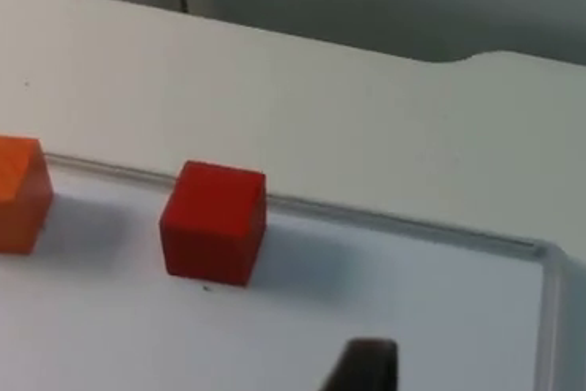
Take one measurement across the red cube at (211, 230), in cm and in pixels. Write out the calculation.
True size ~ 6.8 cm
Edge pixels: (203, 278), (223, 166)
Apparent size = sqrt((223 - 203)**2 + (278 - 166)**2) = 114 px
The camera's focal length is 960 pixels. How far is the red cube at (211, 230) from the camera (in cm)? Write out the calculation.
Distance = focal length * true size / apparent size = 960 * 6.8 / 114 = 57.3 cm
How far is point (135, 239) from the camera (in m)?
0.595
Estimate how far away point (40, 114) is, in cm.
66.3
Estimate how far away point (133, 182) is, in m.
0.624
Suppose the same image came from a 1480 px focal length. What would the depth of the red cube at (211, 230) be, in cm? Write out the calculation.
Distance = focal length * true size / apparent size = 1480 * 6.8 / 114 = 88.3 cm
